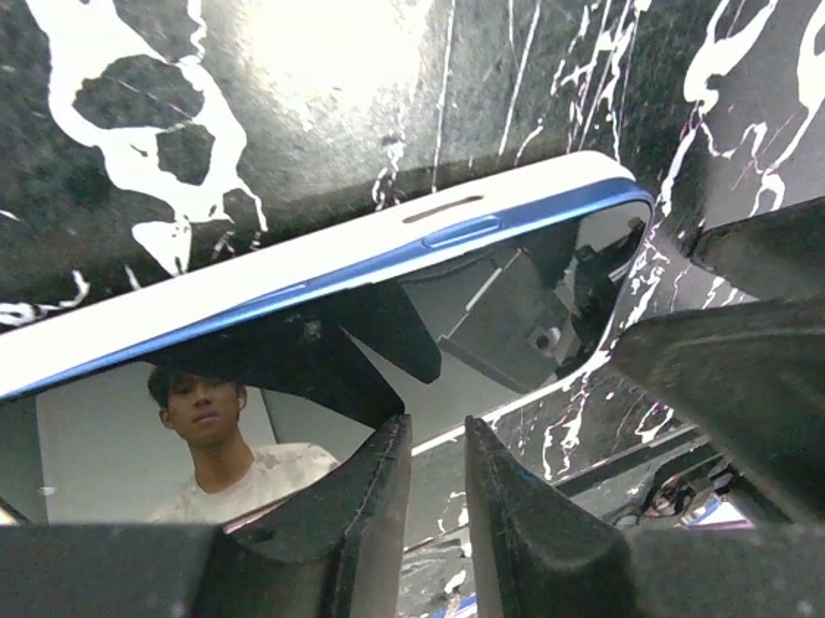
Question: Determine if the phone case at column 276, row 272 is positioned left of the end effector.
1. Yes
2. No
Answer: 1

